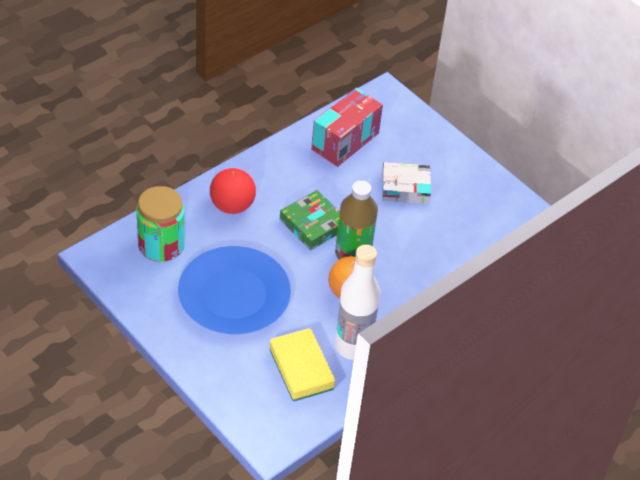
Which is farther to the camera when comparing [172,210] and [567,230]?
[172,210]

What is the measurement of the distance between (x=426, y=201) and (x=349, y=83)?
1.58 meters

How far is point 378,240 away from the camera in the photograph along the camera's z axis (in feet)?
7.77

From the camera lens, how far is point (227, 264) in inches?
90.60

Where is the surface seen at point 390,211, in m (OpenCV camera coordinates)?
(0.123, -0.050, 2.412)

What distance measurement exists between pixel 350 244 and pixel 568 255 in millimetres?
546

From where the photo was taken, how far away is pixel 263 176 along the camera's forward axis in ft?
8.03

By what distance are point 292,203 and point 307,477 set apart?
0.95 m

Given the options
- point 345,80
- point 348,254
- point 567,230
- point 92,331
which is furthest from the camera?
point 345,80

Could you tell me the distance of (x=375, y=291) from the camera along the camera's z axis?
2096 millimetres

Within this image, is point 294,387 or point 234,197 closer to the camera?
point 294,387

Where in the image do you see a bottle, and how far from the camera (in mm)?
(356, 221), 2240 mm

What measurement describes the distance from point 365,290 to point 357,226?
19.3 cm

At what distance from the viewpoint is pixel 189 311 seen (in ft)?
7.29

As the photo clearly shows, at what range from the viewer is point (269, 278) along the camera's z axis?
2.29m

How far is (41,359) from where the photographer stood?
326.8 centimetres

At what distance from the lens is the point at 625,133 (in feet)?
8.01

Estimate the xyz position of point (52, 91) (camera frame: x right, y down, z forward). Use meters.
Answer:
(-0.748, -0.415, 3.856)
